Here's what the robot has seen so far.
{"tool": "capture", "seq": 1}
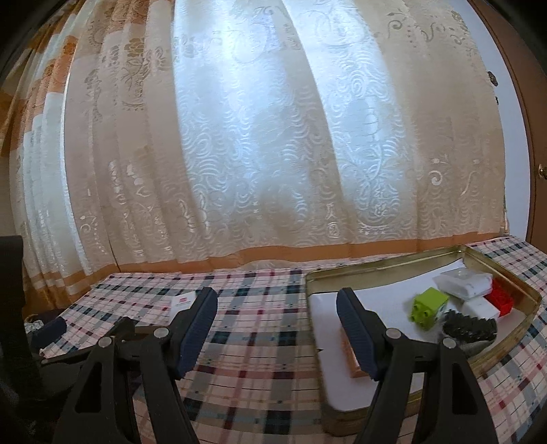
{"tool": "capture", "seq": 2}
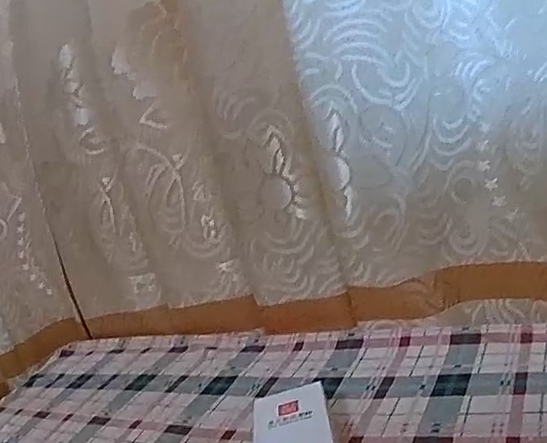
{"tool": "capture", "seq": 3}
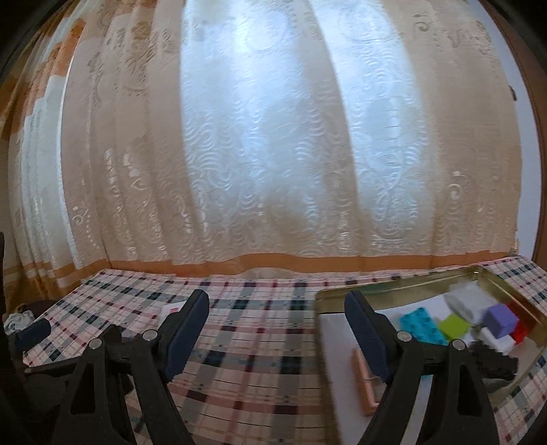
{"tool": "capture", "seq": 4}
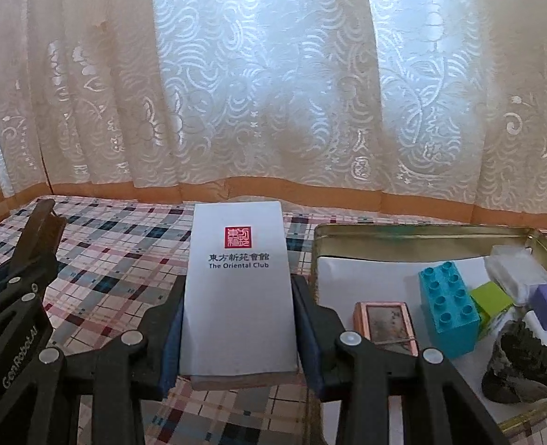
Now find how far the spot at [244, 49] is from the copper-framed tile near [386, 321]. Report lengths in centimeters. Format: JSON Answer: {"value_cm": 34.7}
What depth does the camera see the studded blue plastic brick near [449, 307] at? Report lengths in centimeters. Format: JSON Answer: {"value_cm": 16.2}
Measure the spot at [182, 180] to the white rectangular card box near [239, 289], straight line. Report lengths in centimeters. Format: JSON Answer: {"value_cm": 32.1}
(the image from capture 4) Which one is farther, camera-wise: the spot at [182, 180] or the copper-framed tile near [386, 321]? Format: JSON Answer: {"value": "spot at [182, 180]"}
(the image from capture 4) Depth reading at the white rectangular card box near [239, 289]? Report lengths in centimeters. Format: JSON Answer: {"value_cm": 10.3}
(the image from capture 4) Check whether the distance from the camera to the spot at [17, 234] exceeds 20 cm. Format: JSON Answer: {"value": true}
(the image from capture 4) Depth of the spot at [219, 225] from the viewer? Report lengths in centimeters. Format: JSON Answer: {"value_cm": 11.9}
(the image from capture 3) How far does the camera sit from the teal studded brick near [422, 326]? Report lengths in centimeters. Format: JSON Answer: {"value_cm": 15.0}
